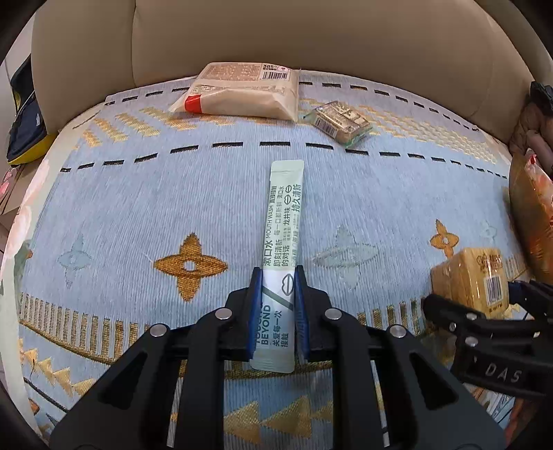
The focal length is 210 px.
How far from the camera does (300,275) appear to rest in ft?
0.355

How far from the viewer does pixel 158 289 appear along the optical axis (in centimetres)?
10.6

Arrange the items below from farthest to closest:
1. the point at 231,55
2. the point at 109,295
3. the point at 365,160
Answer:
the point at 231,55 → the point at 365,160 → the point at 109,295

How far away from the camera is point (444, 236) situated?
0.467 feet

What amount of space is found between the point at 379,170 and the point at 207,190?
0.482 ft

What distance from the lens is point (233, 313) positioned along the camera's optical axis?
0.250 feet

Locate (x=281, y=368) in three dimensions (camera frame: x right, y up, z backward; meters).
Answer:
(0.004, -0.074, -0.093)

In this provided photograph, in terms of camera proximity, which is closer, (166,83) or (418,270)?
(418,270)

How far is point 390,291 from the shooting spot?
0.383 ft

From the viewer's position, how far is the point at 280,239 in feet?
0.415

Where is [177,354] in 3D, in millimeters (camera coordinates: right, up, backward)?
(-35, -47, -61)

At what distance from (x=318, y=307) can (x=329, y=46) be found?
327 mm

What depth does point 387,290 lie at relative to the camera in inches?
4.60

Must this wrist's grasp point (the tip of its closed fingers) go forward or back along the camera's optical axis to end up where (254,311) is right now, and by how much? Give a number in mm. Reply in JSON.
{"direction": "back", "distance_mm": 48}

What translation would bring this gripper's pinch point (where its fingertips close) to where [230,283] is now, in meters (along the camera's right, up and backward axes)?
(-0.024, 0.003, 0.018)

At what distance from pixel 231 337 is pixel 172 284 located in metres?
0.060

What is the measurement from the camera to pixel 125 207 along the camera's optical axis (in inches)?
5.26

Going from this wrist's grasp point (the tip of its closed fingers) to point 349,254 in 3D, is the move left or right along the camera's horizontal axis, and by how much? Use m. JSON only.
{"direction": "right", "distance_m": 0.047}

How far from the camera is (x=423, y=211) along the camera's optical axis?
0.154m

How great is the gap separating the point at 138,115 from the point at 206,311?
0.243m

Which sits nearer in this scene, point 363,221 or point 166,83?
point 363,221

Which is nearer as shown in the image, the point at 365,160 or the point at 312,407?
the point at 312,407

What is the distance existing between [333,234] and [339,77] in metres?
0.263

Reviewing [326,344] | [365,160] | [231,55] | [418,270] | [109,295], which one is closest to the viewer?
[326,344]

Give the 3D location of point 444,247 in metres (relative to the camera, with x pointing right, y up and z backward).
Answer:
(0.143, -0.019, -0.137)

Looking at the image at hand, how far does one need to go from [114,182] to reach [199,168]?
0.082 meters

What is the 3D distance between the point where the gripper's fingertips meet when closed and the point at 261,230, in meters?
0.032
